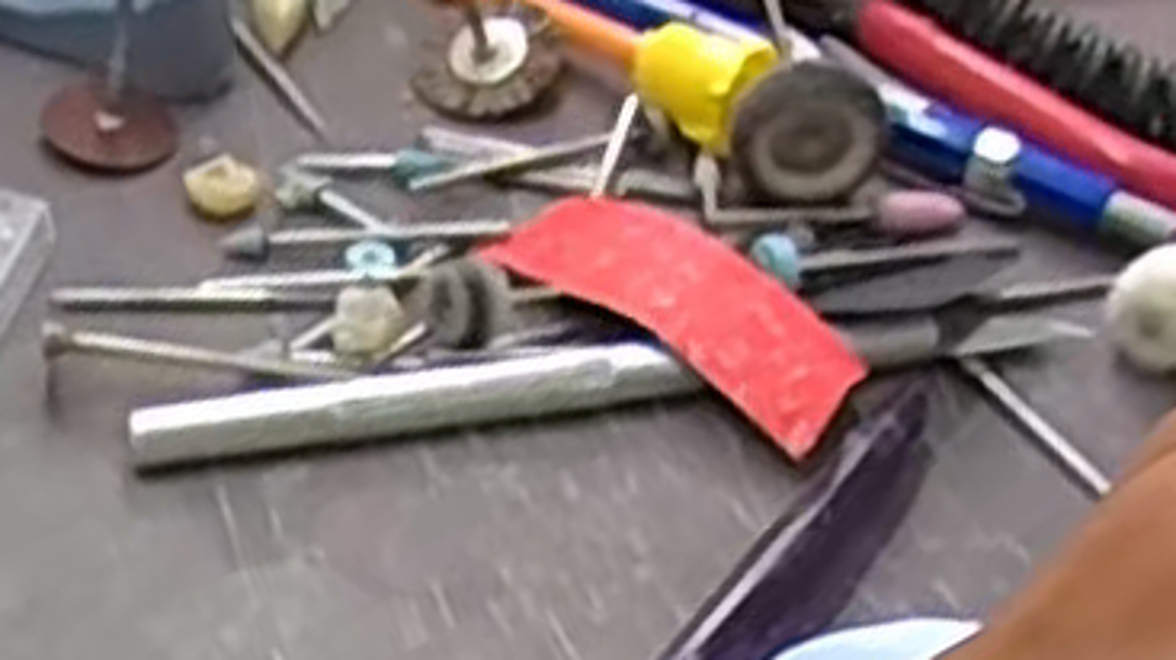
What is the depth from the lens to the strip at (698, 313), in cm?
31.8
